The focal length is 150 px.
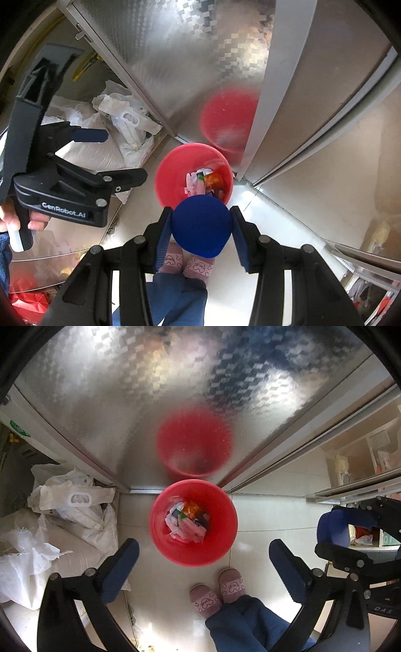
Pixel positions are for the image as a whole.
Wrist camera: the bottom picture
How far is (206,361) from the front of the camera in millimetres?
79

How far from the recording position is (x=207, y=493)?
0.44 m

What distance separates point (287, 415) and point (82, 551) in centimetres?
50.4

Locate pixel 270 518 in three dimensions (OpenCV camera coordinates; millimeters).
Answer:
(312, 108, 657)

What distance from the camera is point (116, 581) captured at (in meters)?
0.07

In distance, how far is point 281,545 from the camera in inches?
3.55

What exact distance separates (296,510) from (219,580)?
0.51 metres

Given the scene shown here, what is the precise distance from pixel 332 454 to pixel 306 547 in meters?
0.69

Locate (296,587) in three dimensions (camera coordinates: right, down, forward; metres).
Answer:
(0.052, 0.051, 0.062)

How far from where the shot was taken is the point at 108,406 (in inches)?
4.46

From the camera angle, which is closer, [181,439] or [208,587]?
[181,439]

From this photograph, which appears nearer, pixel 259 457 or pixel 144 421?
pixel 144 421

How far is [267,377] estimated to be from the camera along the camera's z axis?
88 millimetres

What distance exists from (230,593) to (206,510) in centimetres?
35.1

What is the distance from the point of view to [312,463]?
0.25 metres

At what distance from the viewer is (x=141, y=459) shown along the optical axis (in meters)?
0.26

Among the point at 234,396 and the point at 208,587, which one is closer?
the point at 234,396

